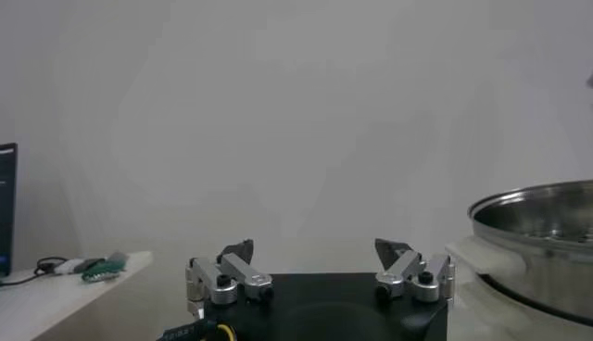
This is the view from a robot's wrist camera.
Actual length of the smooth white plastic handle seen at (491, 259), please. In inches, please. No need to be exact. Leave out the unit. 3
